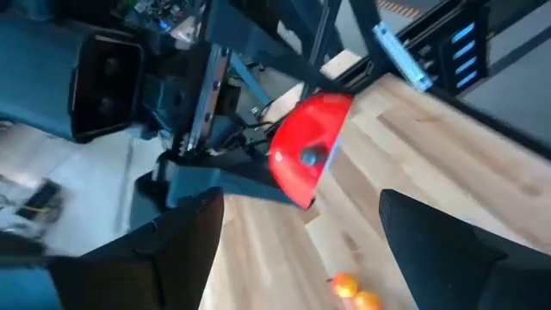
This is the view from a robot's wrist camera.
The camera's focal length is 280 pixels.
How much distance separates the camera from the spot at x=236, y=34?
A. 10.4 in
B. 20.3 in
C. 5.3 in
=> C
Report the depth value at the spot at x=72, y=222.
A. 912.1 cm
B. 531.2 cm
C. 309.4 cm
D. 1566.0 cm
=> C
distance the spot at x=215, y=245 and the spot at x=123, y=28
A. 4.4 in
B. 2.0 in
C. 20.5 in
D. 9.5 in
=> A
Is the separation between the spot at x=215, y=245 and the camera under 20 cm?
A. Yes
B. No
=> A
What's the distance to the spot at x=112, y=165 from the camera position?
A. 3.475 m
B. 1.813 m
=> A
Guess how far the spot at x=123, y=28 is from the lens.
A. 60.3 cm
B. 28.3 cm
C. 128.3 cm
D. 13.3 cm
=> D
